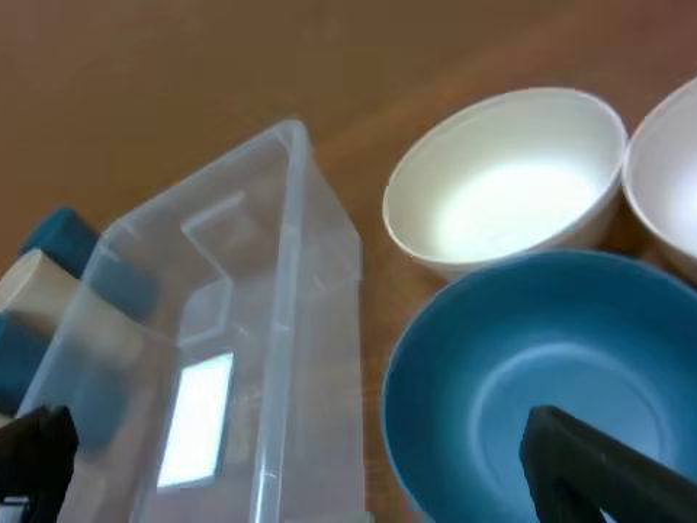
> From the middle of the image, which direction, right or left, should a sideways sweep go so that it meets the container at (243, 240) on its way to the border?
left
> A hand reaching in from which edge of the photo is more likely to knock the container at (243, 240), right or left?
left
